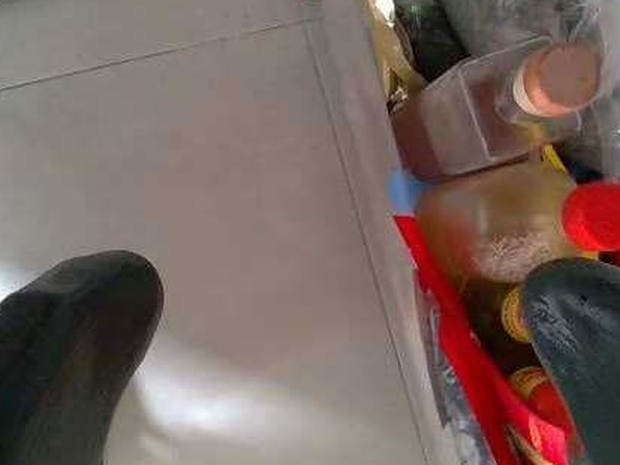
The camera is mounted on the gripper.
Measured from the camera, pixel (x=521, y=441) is 0.394 m away.
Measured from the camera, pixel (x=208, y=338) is 0.629 m away.
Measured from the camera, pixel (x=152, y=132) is 0.629 m away.
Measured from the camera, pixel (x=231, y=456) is 0.629 m away.
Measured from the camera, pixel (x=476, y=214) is 0.429 m away.
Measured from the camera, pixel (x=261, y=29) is 0.650 m away.
